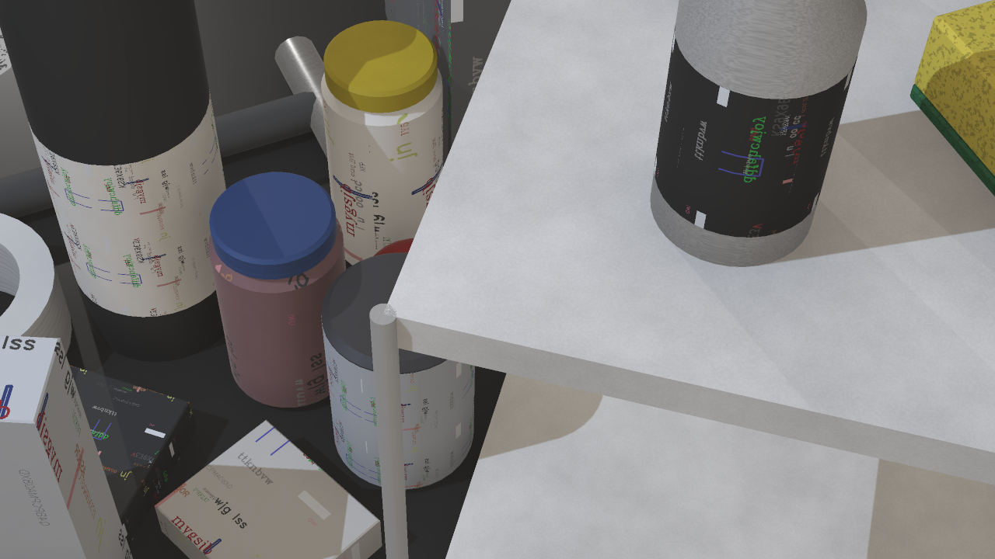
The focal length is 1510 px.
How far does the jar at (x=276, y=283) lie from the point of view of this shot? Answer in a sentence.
The jar at (x=276, y=283) sits 73.2 cm from the camera.
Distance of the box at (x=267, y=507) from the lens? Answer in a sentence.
The z-distance from the camera to the box at (x=267, y=507) is 74.3 cm.
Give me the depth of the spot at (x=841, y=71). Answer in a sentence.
The estimated depth of the spot at (x=841, y=71) from the camera is 44.6 cm.
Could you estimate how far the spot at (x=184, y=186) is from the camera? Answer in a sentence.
Relative to the camera, the spot at (x=184, y=186) sits at a depth of 74.3 cm.
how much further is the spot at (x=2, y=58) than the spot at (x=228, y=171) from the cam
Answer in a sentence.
The difference in camera distance, the spot at (x=2, y=58) minus the spot at (x=228, y=171), is 143.6 cm.
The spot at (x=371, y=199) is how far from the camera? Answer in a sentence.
The range from the camera to the spot at (x=371, y=199) is 81.9 cm.
